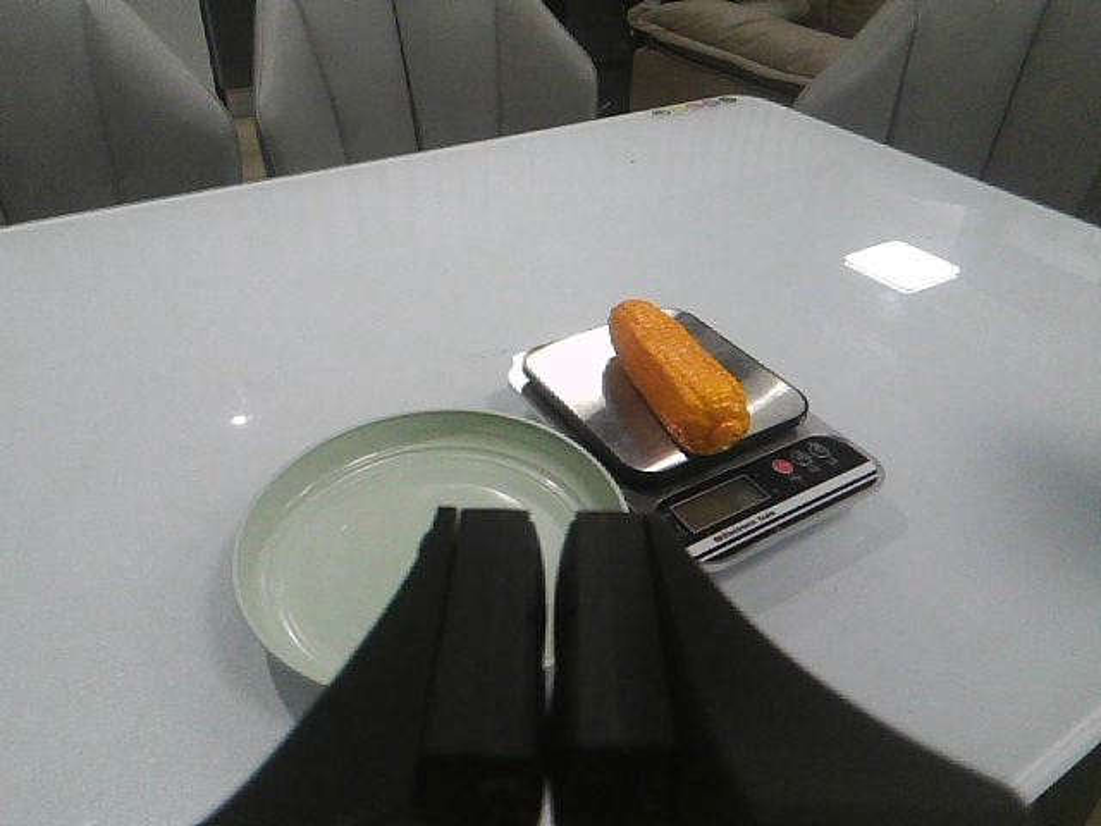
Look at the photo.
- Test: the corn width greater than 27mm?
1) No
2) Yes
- 2)
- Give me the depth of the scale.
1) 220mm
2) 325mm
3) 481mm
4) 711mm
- 3)
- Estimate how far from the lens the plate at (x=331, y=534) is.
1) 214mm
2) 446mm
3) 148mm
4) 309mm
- 2)
